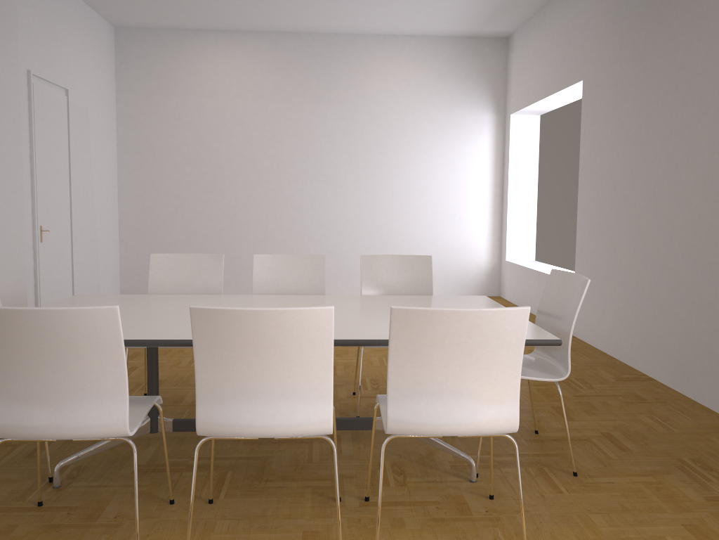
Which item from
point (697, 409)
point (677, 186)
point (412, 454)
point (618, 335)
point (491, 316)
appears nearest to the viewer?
point (491, 316)

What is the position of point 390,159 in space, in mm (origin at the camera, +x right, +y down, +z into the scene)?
(423, -1310, 8419)

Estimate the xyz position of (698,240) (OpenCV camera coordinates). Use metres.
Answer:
(2.21, -0.10, 4.06)

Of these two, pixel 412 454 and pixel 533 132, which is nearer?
pixel 412 454

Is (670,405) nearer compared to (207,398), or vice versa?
(207,398)

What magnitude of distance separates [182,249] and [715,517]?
23.1 feet

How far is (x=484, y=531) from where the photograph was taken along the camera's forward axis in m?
2.43

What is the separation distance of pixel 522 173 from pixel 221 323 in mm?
6918

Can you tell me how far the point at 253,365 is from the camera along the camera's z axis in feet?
6.88

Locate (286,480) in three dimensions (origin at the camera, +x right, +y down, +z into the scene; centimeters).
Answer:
(-33, 102, 285)

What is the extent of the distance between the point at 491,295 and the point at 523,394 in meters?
4.56

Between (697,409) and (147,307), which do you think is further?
(697,409)

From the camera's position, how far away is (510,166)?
8.28m

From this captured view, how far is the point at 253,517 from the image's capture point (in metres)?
2.51

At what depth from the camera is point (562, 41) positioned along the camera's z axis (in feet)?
21.1

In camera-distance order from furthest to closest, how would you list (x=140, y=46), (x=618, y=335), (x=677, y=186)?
(x=140, y=46), (x=618, y=335), (x=677, y=186)

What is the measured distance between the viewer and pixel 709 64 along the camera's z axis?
13.0ft

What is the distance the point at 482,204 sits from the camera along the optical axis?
853cm

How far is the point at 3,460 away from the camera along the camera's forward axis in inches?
120

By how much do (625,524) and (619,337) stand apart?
2890 mm

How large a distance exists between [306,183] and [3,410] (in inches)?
255

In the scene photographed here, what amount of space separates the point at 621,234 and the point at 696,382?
4.78 ft

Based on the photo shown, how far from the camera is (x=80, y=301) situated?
3.36 meters
